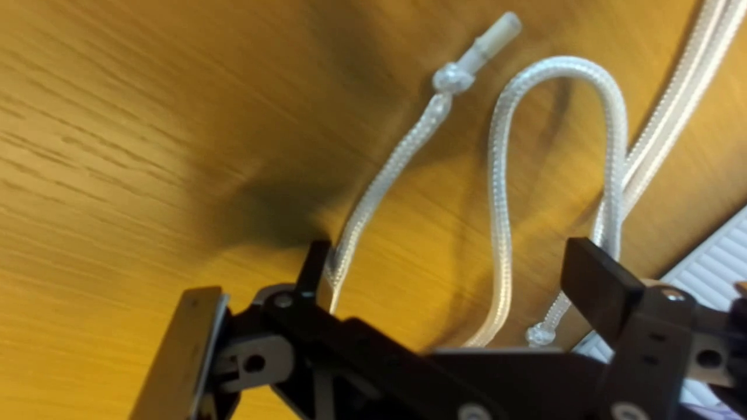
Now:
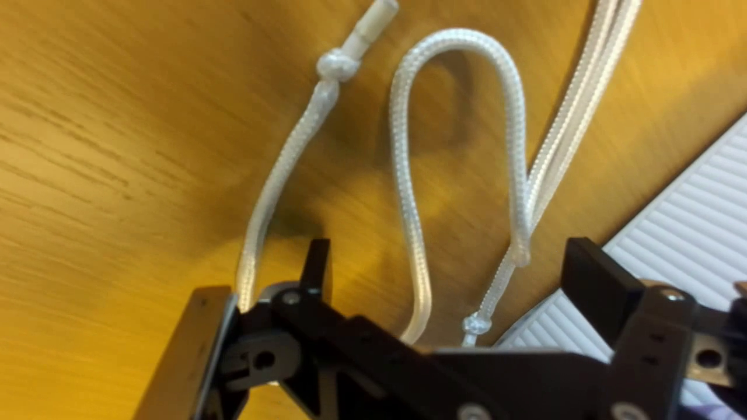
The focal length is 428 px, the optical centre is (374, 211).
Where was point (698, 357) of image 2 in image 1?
on the gripper
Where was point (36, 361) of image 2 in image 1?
hidden
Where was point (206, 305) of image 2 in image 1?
on the gripper
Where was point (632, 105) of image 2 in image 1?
[729, 122]
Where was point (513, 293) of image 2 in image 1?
hidden
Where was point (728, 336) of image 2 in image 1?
on the gripper
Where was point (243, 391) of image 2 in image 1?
on the gripper
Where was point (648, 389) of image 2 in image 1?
on the gripper
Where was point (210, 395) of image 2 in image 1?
on the gripper
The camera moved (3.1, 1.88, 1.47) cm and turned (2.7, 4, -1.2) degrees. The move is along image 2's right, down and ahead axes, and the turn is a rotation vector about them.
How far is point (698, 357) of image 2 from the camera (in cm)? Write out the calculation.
Match in image 1: it moves with the camera, so can't triangulate
Estimated depth ≈ 11.5 cm
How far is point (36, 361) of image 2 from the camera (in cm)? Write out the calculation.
Match in image 1: hidden, so can't triangulate
Estimated depth ≈ 14.2 cm
